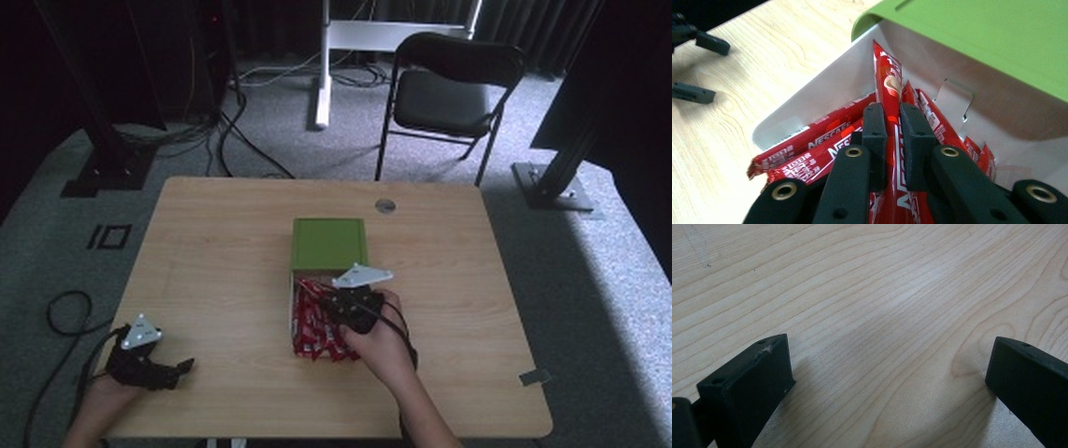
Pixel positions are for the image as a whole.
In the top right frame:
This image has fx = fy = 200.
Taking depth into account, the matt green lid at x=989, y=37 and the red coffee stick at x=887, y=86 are 6.6 cm apart.
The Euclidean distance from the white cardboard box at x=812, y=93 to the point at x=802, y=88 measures 0.9 cm.
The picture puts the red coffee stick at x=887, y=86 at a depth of 11.8 cm.
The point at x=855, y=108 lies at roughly 16.0 cm from the camera.
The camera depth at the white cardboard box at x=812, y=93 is 13.0 cm.
